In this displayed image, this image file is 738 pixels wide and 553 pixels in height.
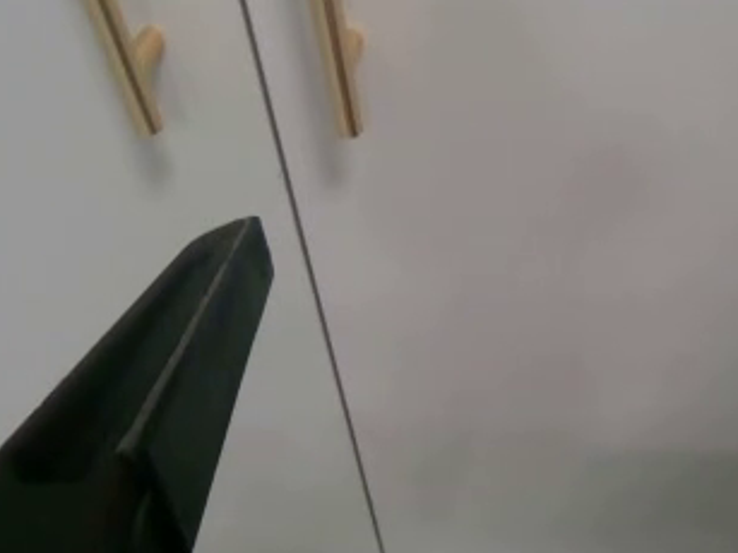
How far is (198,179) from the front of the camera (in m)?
0.33

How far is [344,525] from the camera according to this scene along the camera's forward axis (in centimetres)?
54.2

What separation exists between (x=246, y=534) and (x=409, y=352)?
9.77 inches

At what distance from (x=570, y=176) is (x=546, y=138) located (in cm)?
2.1

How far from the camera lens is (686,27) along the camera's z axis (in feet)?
0.82

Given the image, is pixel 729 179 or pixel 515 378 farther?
pixel 515 378

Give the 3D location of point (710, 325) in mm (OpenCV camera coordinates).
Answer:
(163, 24, 352)

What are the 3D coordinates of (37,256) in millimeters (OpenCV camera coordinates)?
(-145, -9, 376)

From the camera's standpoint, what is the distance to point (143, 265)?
0.37 metres

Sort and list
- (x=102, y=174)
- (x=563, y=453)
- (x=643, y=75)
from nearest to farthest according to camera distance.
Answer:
(x=643, y=75)
(x=102, y=174)
(x=563, y=453)

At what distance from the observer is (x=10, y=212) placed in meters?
0.36

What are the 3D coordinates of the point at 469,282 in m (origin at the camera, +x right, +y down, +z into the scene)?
(0.046, 0.002, 0.353)

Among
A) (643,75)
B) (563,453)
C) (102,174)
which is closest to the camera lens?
(643,75)

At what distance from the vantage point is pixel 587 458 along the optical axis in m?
0.45

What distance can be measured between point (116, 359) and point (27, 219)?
287 millimetres

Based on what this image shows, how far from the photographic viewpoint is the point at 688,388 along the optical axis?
387 millimetres

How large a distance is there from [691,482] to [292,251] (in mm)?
287

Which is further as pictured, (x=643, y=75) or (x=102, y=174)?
(x=102, y=174)

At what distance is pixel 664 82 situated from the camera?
0.27m

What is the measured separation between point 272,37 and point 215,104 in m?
0.04

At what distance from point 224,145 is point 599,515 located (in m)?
0.35

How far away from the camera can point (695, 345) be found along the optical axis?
1.192 ft

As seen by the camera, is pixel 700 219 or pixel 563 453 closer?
pixel 700 219
